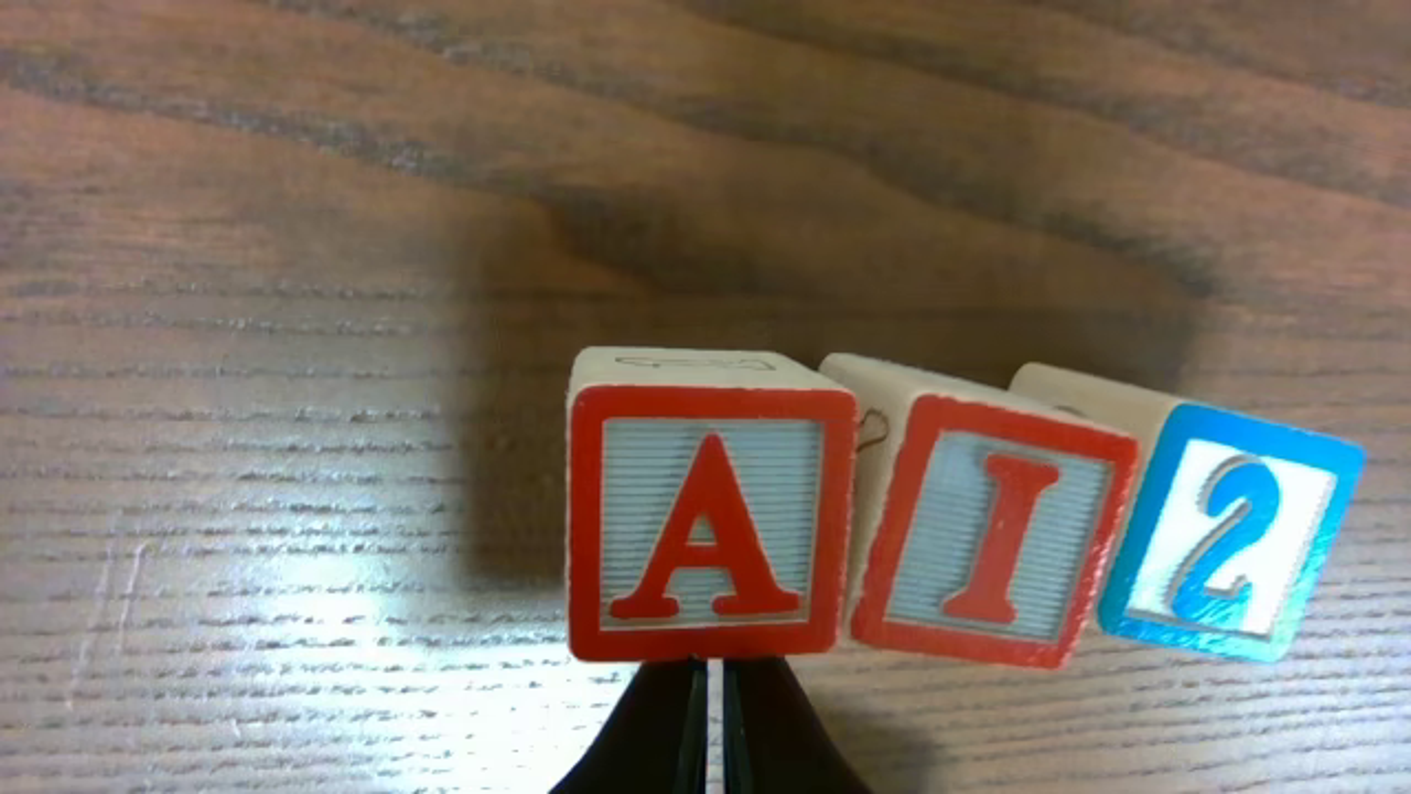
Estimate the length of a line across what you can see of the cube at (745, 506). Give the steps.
Real size: about 2.9 cm
Endpoints: (570, 504), (850, 508)
Size in the image = sqrt((850 - 570)^2 + (508 - 504)^2) = 280 px
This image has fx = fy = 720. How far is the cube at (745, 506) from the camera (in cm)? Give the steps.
Distance from the camera = focal length * real size / size in the image = 720 * 2.9 / 280 = 7.5 cm
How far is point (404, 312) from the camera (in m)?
0.094
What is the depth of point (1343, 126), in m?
0.111
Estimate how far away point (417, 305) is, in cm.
9.4
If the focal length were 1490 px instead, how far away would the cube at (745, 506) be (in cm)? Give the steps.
Distance from the camera = focal length * real size / size in the image = 1490 * 2.9 / 280 = 15.4 cm
